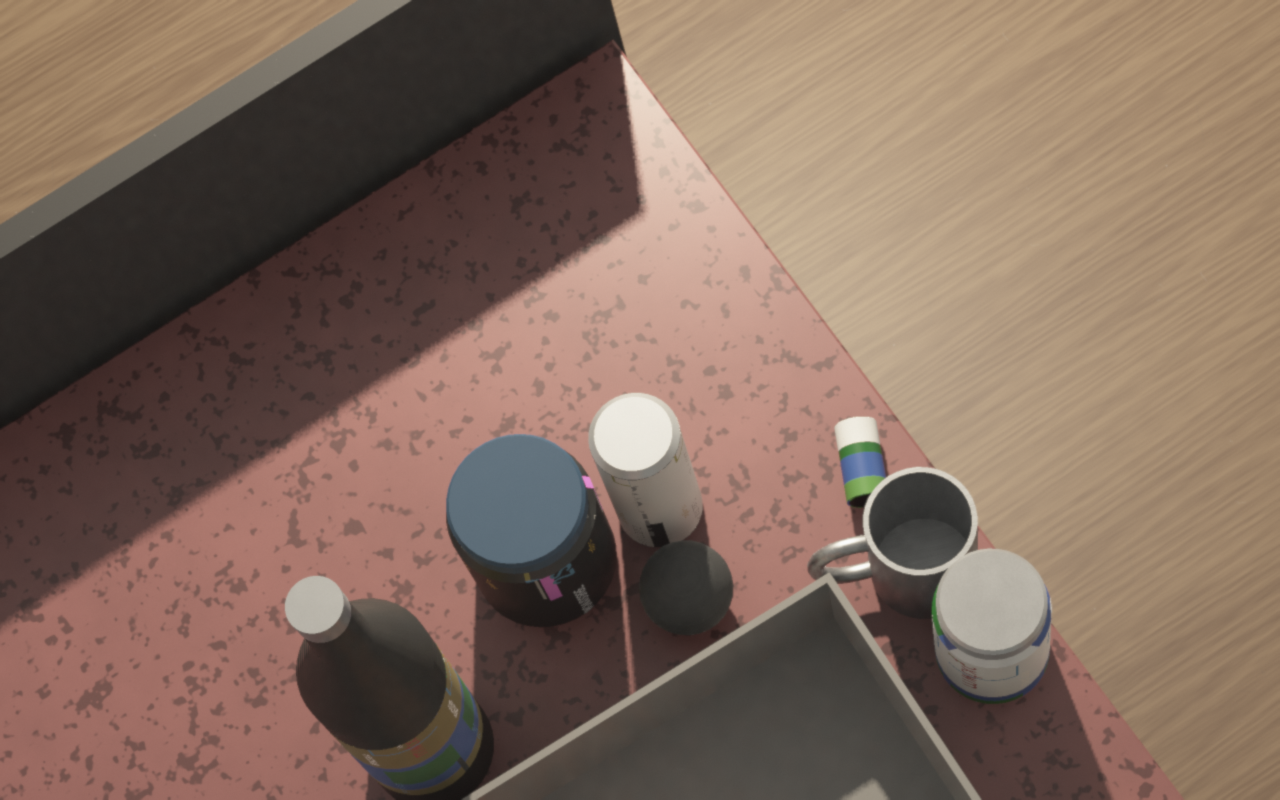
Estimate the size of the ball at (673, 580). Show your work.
True size ≈ 5.6 cm
Edge pixels: (644, 566), (728, 608)
Size in the image = √((728 - 644)² + (608 - 566)²) = 94 px
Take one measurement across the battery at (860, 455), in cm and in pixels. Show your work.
True size ≈ 5.3 cm
Edge pixels: (854, 417), (867, 500)
Size in the image = √((867 - 854)² + (500 - 417)²) = 84 px
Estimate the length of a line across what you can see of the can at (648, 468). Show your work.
True size ≈ 5.1 cm
Edge pixels: (604, 483), (688, 455)
Size in the image = √((688 - 604)² + (483 - 455)²) = 89 px
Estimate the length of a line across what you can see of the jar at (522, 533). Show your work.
True size ≈ 8.6 cm
Edge pixels: (462, 559), (599, 501)
Size in the image = √((599 - 462)² + (559 - 501)²) = 149 px
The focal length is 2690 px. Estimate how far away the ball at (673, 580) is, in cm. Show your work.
Distance = focal length · true size / size in the image = 2690 · 5.6 / 94 = 160.3 cm
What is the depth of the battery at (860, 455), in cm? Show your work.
Distance = focal length · true size / size in the image = 2690 · 5.3 / 84 = 169.7 cm
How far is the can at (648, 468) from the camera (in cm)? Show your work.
Distance = focal length · true size / size in the image = 2690 · 5.1 / 89 = 154.1 cm
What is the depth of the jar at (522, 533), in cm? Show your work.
Distance = focal length · true size / size in the image = 2690 · 8.6 / 149 = 155.3 cm
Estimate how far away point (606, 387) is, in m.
1.694
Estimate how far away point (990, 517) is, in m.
2.376
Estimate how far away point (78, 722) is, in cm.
165.8
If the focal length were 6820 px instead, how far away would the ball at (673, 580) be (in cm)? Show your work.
Distance = focal length · true size / size in the image = 6820 · 5.6 / 94 = 406.3 cm
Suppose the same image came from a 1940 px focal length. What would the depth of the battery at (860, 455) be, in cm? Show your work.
Distance = focal length · true size / size in the image = 1940 · 5.3 / 84 = 122.4 cm
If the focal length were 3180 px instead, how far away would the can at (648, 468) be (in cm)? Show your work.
Distance = focal length · true size / size in the image = 3180 · 5.1 / 89 = 182.2 cm
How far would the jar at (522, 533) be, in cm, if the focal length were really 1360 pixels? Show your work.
Distance = focal length · true size / size in the image = 1360 · 8.6 / 149 = 78.5 cm
